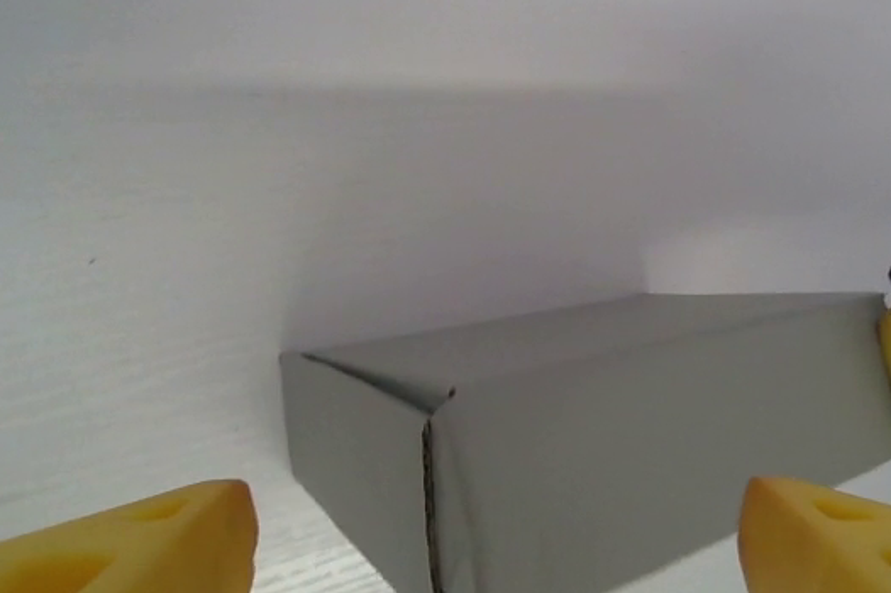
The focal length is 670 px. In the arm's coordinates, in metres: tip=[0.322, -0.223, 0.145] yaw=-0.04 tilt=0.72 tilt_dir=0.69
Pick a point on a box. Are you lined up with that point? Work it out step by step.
Box: at (517, 466)
Going straight down, the gripper lands at: (424, 479)
Gap right in the picture ≈ 0.015 m
Gap up in the picture ≈ 0.002 m
Picture right, in the arm's axes = (cos(yaw), sin(yaw)) = (cos(-0.04), sin(-0.04)) = (0.999, -0.040)
Picture up, in the arm's axes = (-sin(yaw), cos(yaw)) = (0.040, 0.999)
Move = gap right × picture right + gap up × picture up = 0.015 × (0.999, -0.040) + 0.002 × (0.040, 0.999) = (0.015, 0.001) m
Target = tip + move = (0.322, -0.223) + (0.015, 0.001) = (0.337, -0.222) m
Length of the move = √(0.015² + 0.001²) = 0.015 m
Lined up (within 0.02 m)? 0.015 < 0.02, so yes
